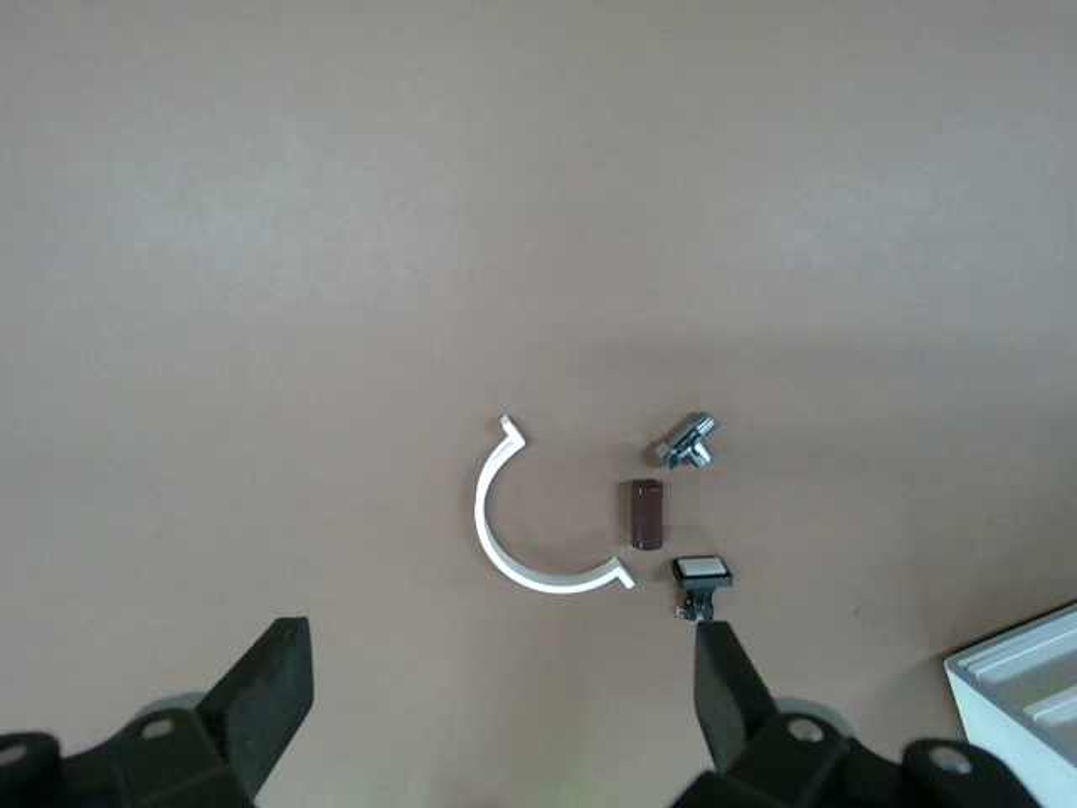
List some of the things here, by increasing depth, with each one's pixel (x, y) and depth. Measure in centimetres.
1. dark brown cylinder: [647, 495]; 59.9 cm
2. white curved plastic part: [611, 569]; 61.5 cm
3. white plastic tray: [1015, 691]; 64.3 cm

